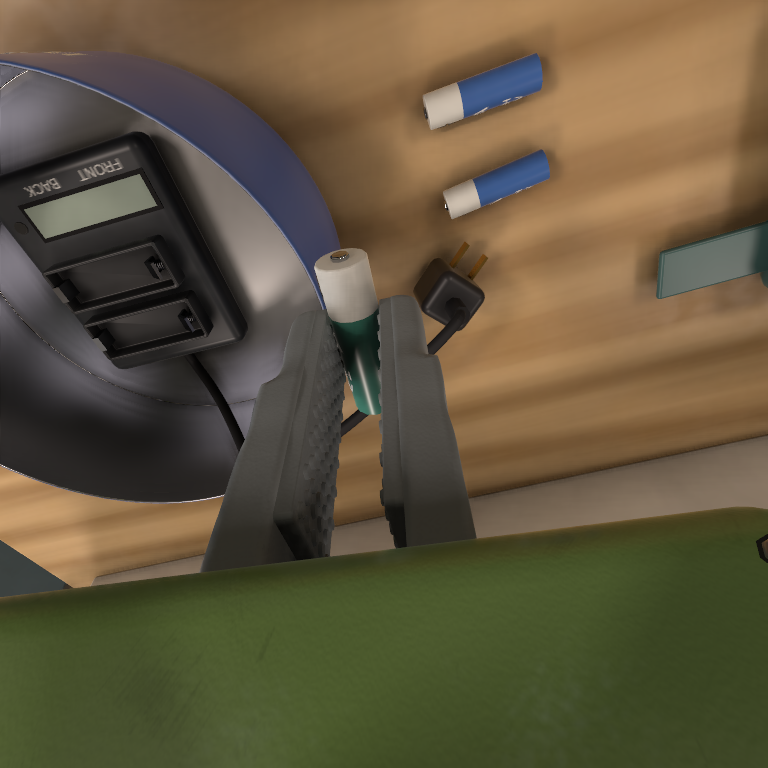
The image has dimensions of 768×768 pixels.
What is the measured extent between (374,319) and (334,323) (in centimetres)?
1.1

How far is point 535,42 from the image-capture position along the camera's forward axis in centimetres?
18.8

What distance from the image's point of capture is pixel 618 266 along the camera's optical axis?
0.825 feet

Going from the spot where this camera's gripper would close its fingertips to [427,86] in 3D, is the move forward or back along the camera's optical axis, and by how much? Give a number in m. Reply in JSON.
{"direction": "forward", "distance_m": 0.053}

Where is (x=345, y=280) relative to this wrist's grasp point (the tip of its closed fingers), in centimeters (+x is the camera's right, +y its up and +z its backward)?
(-0.3, 0.2, 3.4)

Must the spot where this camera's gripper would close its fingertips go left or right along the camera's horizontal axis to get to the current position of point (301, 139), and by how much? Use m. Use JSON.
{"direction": "left", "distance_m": 0.032}

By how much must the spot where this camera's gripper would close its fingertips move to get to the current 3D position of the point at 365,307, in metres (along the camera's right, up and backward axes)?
(0.002, -0.004, 0.027)

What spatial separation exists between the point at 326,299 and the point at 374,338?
0.017m

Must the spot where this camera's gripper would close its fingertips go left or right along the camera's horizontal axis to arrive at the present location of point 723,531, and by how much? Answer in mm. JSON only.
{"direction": "right", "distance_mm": 40}

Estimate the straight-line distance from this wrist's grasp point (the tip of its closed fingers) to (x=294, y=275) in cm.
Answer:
11.6

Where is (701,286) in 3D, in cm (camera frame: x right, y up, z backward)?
(17.9, 5.5, -24.7)

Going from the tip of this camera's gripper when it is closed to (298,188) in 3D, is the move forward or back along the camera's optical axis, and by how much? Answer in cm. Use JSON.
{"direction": "forward", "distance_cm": 4.4}

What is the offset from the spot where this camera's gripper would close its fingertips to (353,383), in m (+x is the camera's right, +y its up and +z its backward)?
(-0.002, -0.024, 0.011)

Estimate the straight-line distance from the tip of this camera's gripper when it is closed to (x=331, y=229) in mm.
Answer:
94

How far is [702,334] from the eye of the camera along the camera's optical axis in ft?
0.923

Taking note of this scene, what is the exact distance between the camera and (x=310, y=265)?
0.164 metres

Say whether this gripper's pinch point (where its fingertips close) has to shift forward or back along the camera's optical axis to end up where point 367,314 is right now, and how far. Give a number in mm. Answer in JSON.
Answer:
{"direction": "back", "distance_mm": 26}

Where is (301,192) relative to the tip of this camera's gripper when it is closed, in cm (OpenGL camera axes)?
(-2.9, 5.8, -4.5)

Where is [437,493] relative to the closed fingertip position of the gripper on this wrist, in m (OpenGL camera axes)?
(0.015, -0.041, 0.077)

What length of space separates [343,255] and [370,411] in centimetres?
4.9
